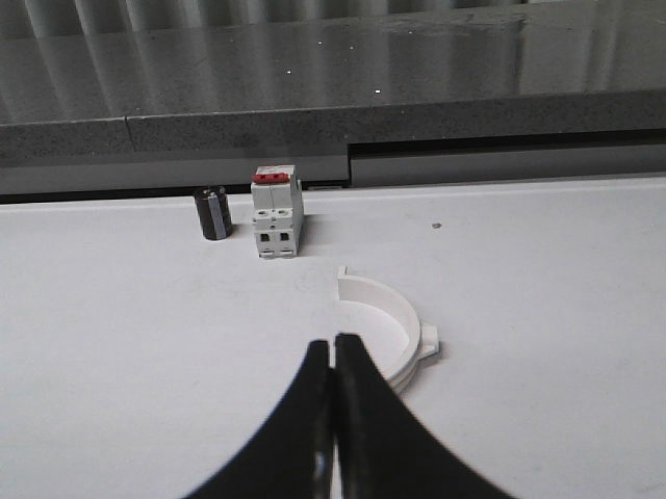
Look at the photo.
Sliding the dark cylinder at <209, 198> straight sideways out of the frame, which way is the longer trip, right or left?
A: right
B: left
A
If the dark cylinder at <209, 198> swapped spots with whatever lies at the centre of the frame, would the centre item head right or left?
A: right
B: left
B
